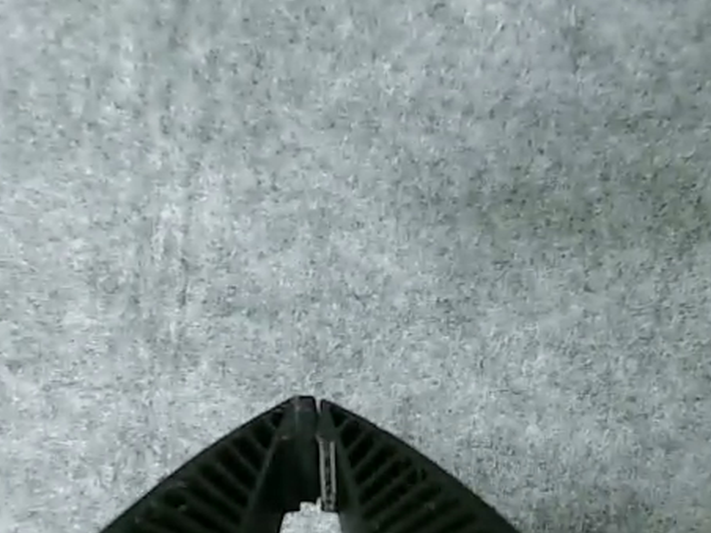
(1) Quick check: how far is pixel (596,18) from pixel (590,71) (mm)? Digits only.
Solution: 11
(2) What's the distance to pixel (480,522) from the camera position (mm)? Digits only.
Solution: 95
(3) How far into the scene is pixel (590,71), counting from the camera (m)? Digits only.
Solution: 0.166
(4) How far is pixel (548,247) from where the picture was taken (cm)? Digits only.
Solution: 17.7
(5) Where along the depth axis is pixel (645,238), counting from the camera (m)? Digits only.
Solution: 0.176
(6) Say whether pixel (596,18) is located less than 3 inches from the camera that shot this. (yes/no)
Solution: no
